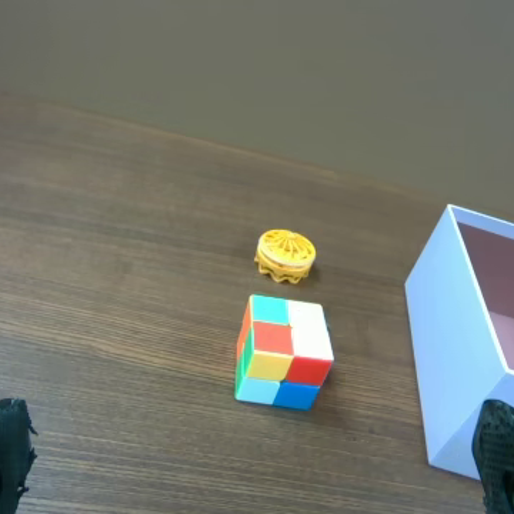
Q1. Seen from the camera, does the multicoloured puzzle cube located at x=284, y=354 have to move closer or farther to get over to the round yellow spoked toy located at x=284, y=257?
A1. farther

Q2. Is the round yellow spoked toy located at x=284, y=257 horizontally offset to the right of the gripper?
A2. Yes.

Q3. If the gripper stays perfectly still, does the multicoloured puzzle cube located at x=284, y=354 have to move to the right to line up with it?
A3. No.

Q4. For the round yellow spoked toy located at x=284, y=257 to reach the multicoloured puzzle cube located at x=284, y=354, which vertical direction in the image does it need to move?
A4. down

